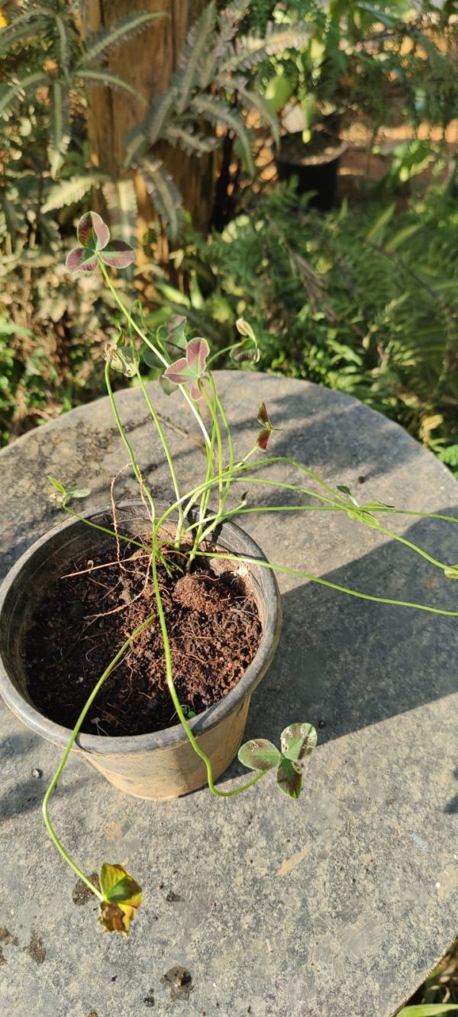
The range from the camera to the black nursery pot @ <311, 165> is 166.3 cm.
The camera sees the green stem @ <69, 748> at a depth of 52.1 cm.
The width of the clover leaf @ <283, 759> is 3.9 cm.
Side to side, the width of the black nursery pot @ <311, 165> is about 14.5 cm.
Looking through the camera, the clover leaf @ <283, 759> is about 51.9 cm away.
